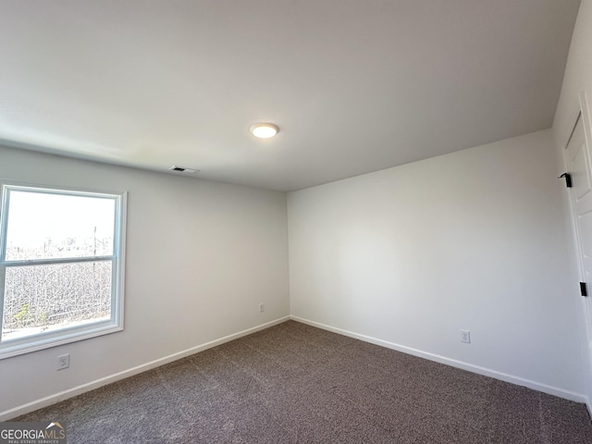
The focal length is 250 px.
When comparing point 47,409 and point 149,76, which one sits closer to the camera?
point 149,76

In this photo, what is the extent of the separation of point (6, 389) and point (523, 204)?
5.15 meters

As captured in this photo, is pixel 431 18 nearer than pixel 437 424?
Yes

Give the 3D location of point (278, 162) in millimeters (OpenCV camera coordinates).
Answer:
(-214, -747, 3080)

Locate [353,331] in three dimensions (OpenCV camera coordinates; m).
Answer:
(0.89, 1.69, 3.80)

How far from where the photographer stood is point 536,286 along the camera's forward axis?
2.37 m

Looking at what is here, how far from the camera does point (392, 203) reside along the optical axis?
342 centimetres

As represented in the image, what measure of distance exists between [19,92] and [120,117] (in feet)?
1.73

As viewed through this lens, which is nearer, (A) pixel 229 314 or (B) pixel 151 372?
(B) pixel 151 372

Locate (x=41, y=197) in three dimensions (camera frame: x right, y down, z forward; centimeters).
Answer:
(-266, -26, 257)

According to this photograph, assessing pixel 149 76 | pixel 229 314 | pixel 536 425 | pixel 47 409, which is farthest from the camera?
pixel 229 314

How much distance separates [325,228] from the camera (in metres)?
4.24

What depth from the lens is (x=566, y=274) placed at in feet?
7.32

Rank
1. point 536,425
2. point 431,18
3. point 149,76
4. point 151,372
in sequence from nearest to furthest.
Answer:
1. point 431,18
2. point 149,76
3. point 536,425
4. point 151,372

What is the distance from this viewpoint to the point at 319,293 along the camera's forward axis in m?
4.29

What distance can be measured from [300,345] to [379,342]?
1.13m

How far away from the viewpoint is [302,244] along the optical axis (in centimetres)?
462

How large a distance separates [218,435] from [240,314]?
2.10m

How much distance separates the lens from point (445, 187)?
296 cm

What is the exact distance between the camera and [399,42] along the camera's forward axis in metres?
1.26

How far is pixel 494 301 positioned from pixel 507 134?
171 cm

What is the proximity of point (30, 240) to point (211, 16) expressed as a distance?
2.89m

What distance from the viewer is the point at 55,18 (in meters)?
1.08
